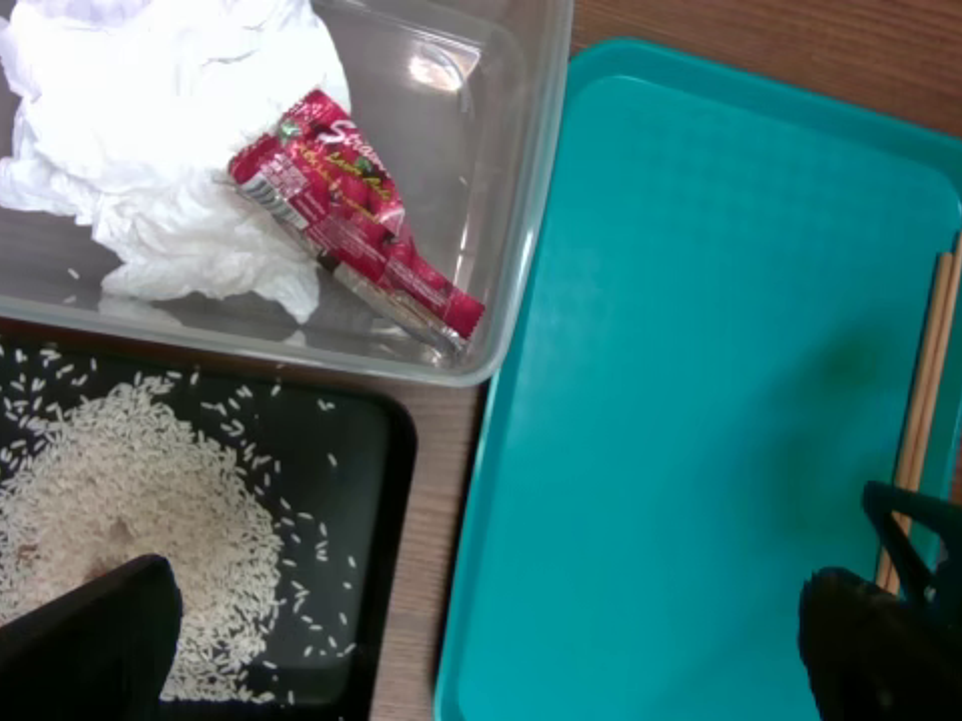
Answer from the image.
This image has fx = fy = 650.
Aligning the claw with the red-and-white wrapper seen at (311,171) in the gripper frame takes 8.1 cm left and 2.1 cm up.
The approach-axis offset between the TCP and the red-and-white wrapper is 23.0 cm.
